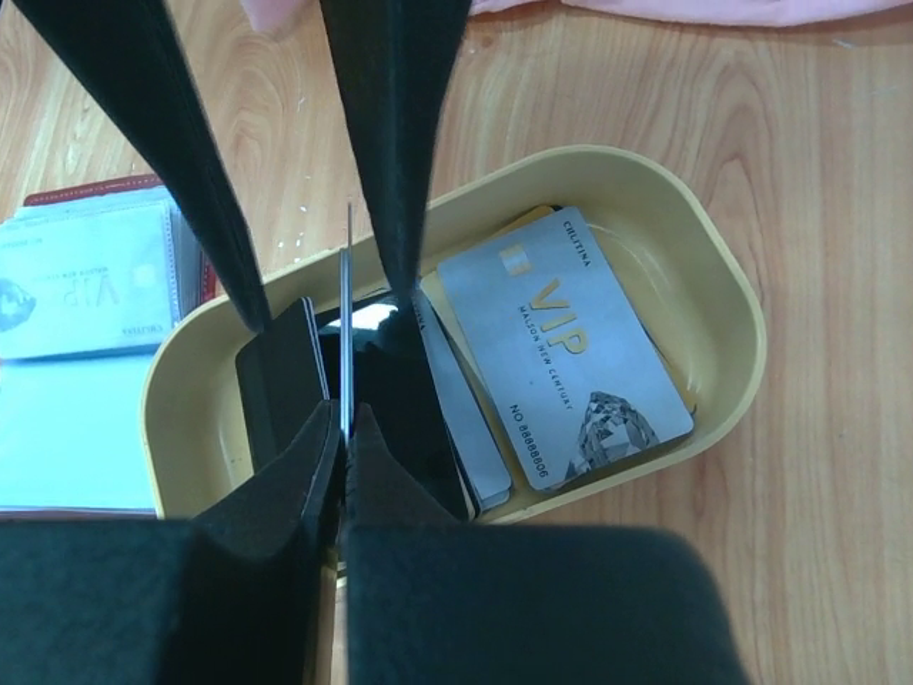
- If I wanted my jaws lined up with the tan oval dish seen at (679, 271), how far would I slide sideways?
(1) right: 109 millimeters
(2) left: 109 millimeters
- 1
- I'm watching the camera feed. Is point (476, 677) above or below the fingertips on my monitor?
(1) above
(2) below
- 2
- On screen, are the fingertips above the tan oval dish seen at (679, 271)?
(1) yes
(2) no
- 2
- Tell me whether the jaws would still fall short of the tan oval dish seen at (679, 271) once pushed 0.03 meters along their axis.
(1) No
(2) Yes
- 2
